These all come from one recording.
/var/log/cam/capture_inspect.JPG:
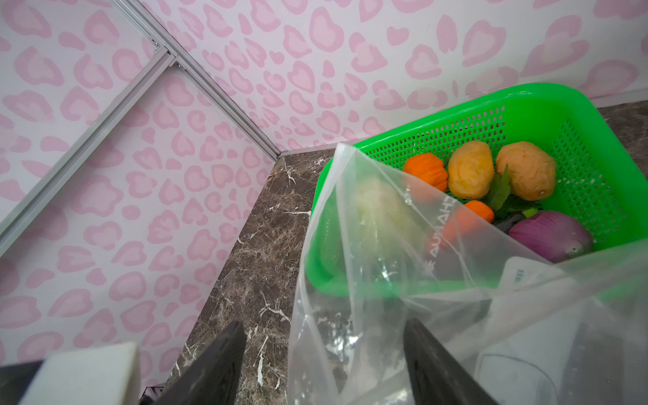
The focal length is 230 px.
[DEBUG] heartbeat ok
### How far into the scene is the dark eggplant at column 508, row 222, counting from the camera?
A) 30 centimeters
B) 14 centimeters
A

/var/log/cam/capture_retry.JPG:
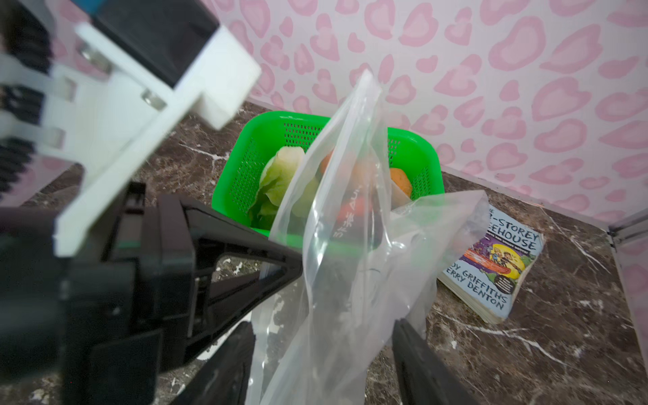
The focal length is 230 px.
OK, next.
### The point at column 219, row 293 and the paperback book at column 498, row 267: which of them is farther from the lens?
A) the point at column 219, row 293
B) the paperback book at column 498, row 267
B

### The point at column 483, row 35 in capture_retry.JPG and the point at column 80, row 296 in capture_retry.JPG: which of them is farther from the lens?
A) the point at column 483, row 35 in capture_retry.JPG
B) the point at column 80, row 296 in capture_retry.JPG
A

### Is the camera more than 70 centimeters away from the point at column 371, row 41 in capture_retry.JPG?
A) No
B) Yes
A

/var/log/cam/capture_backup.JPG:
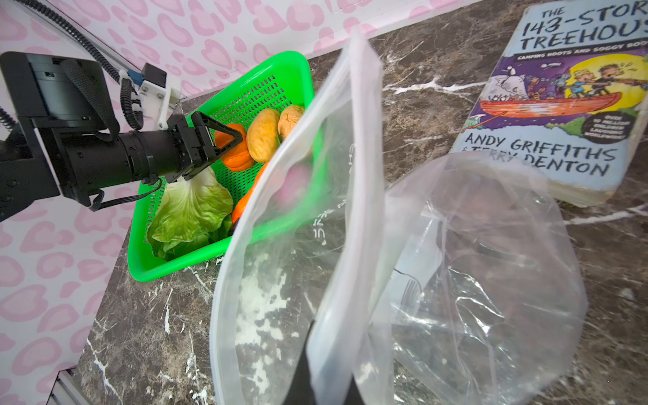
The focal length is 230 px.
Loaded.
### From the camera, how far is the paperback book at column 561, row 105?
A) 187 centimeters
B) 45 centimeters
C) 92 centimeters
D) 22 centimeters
D

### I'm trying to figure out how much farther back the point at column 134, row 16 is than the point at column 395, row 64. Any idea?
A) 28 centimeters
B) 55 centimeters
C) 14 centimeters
C

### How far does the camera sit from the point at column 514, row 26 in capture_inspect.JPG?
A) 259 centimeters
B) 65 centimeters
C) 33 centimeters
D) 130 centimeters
C

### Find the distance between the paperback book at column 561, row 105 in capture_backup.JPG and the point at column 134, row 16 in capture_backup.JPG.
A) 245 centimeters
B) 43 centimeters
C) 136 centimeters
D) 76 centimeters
D

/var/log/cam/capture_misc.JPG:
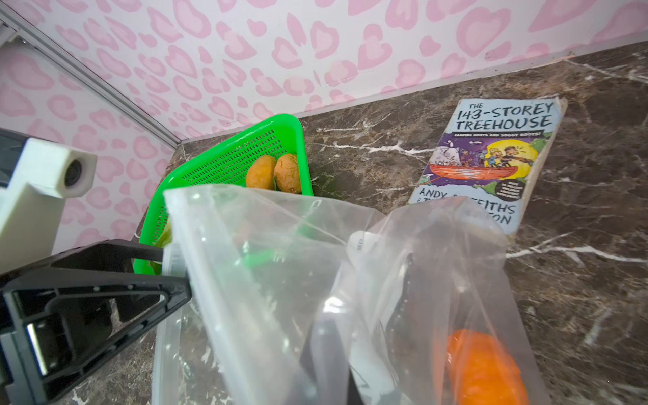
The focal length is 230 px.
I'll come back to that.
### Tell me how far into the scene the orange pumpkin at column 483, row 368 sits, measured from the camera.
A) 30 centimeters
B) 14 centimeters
B

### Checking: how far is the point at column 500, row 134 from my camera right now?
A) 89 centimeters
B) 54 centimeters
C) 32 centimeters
C

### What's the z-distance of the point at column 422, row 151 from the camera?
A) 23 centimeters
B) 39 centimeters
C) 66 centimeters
B

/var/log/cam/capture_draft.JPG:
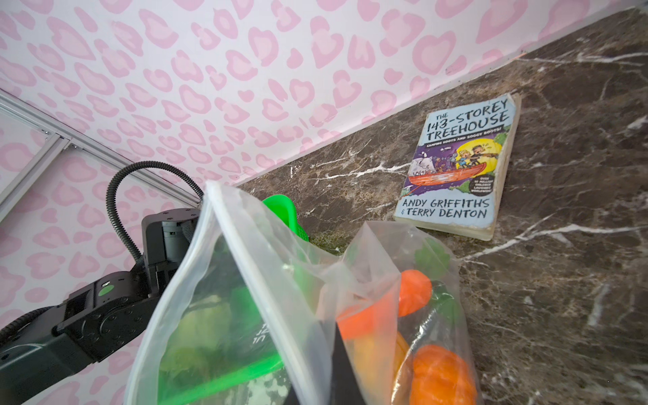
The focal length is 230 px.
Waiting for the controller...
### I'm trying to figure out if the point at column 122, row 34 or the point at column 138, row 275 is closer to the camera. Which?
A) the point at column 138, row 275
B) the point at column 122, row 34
A

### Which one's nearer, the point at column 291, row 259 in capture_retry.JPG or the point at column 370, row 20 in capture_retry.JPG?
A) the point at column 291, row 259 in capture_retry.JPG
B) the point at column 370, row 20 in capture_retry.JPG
A

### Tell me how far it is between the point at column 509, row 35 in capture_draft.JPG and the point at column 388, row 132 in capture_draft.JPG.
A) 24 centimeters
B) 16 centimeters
A

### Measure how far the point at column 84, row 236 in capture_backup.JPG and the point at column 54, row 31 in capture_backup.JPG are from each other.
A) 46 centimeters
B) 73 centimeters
A

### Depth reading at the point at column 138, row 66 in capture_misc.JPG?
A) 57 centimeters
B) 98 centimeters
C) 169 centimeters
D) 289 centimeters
A

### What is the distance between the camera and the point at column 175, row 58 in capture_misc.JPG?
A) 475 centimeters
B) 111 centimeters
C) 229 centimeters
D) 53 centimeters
D

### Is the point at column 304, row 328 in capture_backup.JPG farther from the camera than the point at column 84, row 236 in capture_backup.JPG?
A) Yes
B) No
B

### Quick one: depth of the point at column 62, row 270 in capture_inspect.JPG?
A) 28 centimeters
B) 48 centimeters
B

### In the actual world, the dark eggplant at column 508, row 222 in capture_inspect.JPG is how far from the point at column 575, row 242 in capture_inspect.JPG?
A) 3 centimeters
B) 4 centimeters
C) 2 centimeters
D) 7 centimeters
D

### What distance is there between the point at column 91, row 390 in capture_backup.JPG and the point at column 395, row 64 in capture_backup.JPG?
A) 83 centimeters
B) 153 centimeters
A

